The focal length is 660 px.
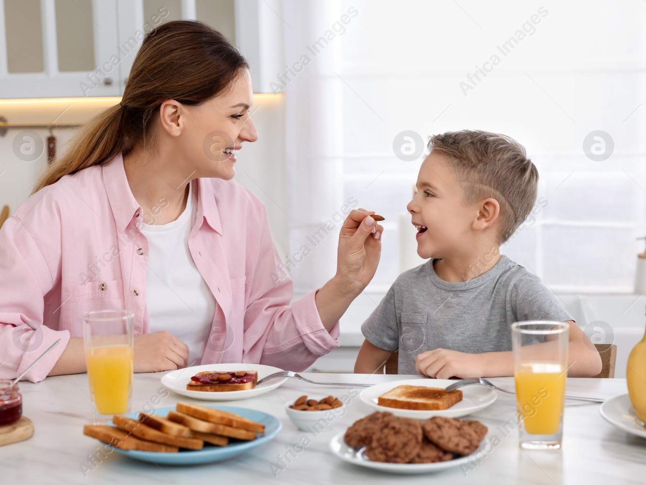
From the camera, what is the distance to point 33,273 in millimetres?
1317

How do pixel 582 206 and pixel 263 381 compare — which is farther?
pixel 582 206

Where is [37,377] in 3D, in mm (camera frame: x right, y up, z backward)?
(-506, -238, -1156)

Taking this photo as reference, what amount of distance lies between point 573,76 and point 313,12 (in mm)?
1042

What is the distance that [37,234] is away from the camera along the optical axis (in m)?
1.35

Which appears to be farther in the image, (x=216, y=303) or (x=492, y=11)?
(x=492, y=11)

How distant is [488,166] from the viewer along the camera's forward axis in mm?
1485

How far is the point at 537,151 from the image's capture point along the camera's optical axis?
2.57 metres

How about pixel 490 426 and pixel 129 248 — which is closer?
pixel 490 426

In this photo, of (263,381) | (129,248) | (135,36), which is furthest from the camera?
(135,36)

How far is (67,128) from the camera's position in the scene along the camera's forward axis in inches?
114

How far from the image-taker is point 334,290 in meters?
1.44

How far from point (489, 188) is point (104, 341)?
0.92m

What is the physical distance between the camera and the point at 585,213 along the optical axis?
2.56 meters

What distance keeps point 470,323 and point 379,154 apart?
1351mm

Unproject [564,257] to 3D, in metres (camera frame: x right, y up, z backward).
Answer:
(0.94, -0.06, -2.57)

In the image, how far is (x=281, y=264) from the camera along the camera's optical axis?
1660 millimetres

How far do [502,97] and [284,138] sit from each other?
0.88 m

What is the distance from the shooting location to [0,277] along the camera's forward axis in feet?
4.15

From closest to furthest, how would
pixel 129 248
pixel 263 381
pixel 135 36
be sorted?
pixel 263 381, pixel 129 248, pixel 135 36

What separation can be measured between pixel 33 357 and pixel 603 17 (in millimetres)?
2322

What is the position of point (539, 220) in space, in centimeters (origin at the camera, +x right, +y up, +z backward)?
(84, 9, -257)

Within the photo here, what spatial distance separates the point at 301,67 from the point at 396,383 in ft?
6.01
